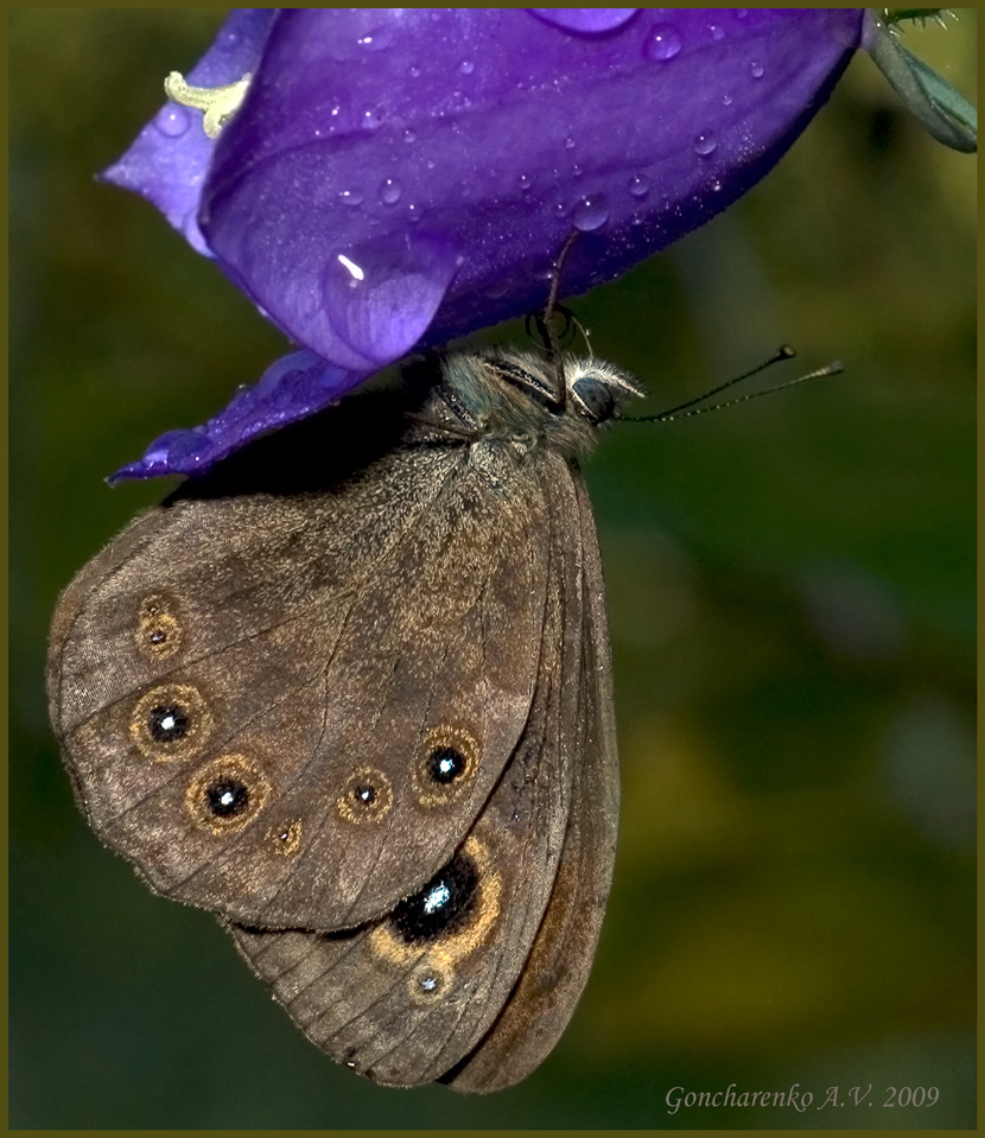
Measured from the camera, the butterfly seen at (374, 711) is 91 mm away.
